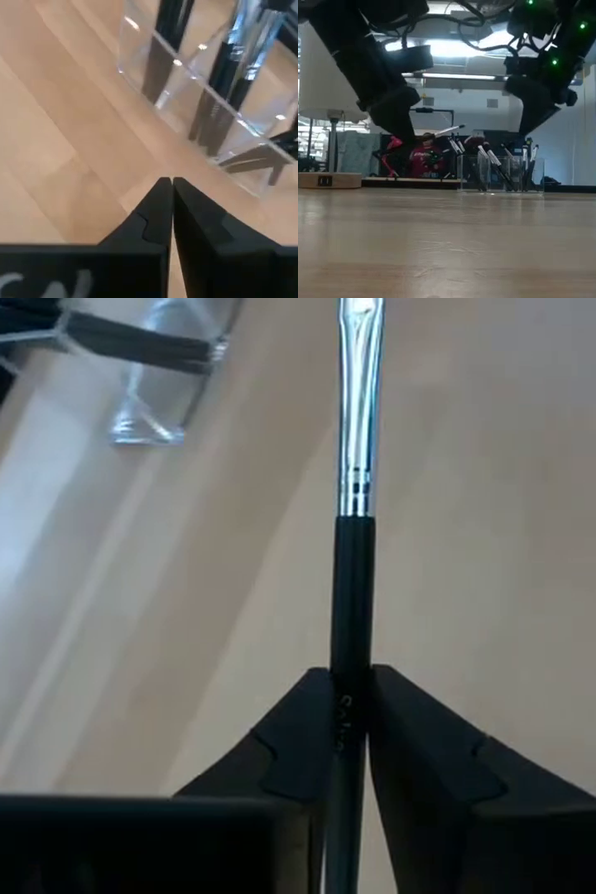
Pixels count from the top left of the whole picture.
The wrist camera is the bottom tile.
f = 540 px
- Can you estimate how far the point at (72, 340) is from the silver ferrule near (358, 398)?
1: 92 mm
2: 191 mm
- 2
- Can you estimate how far the point at (310, 381) is from the point at (583, 360)?
1: 109 mm
2: 51 mm
3: 24 mm
- 1
- Can you estimate how far the point at (459, 442) is from the thin makeup brush near (353, 497)?
1: 126 mm
2: 180 mm
- 1
- Can you estimate how far the point at (575, 588) is from the point at (115, 646)?
1: 94 mm
2: 365 mm
3: 185 mm
- 3
